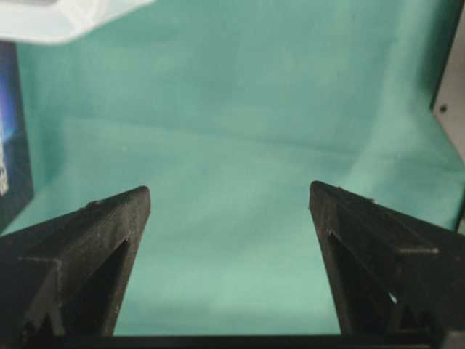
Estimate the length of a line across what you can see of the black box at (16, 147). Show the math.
True span ≈ 12.4 cm
Edge pixels: (16, 58), (16, 215)
Span in the image = 215 - 58 = 157 px
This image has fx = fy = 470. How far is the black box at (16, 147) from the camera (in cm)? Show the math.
Depth = focal length * true span / span in the image = 470 * 12.4 / 157 = 37.1 cm
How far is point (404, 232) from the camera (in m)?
0.106
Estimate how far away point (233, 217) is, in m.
0.408
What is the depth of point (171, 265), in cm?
43.3
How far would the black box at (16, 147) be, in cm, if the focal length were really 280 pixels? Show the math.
Depth = focal length * true span / span in the image = 280 * 12.4 / 157 = 22.1 cm
